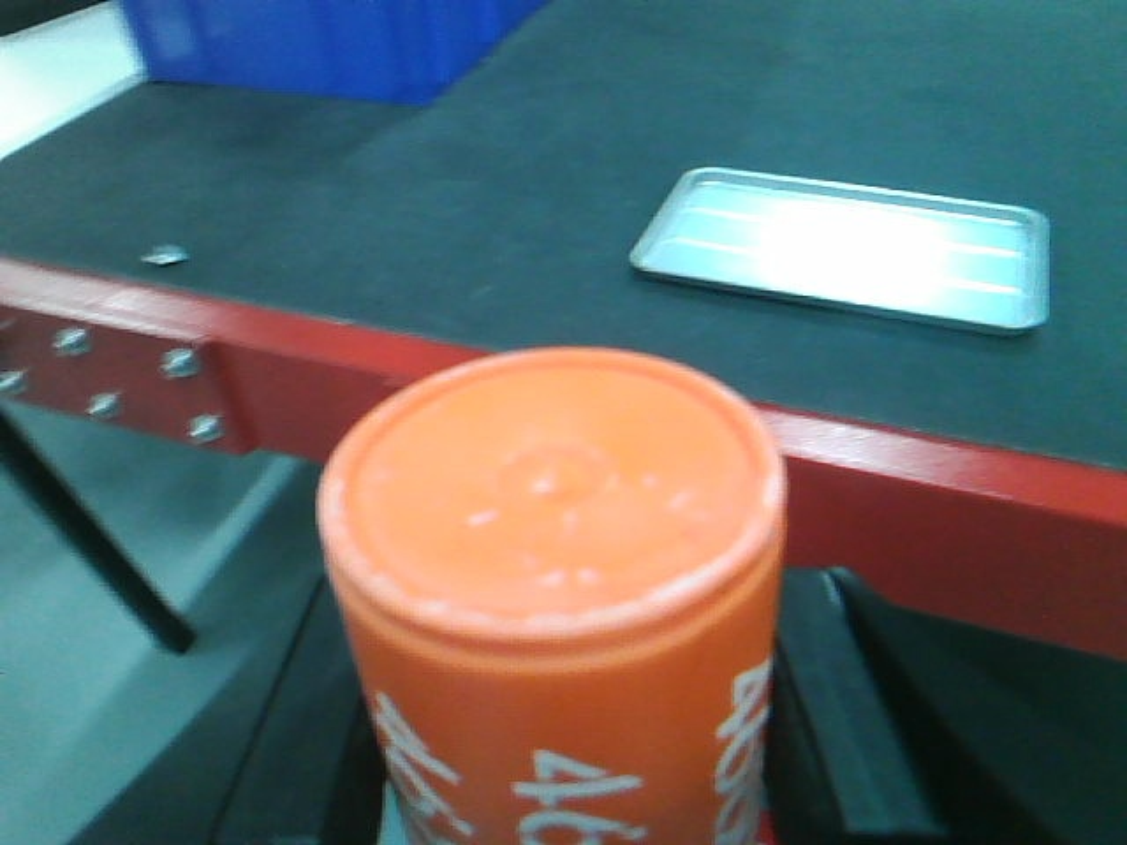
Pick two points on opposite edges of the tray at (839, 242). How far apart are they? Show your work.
True size ≈ 23.8 cm
Opposite edges: (655, 213), (1048, 276)
Apparent size = √((1048 - 655)² + (276 - 213)²) = 398 px
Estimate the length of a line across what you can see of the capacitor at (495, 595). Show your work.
True size ≈ 3.9 cm
Opposite edges: (337, 595), (779, 595)
Apparent size = 779 - 337 = 442 px
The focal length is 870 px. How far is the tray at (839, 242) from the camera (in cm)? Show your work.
Distance from the camera = focal length · true size / apparent size = 870 · 23.8 / 398 = 52.0 cm
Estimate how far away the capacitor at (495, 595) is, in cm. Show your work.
Distance from the camera = focal length · true size / apparent size = 870 · 3.9 / 442 = 7.7 cm
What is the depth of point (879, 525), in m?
0.41
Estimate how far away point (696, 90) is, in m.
0.74
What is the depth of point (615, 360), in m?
0.10
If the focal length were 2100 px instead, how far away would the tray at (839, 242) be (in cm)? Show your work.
Distance from the camera = focal length · true size / apparent size = 2100 · 23.8 / 398 = 125.6 cm
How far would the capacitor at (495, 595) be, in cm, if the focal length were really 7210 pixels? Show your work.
Distance from the camera = focal length · true size / apparent size = 7210 · 3.9 / 442 = 63.6 cm
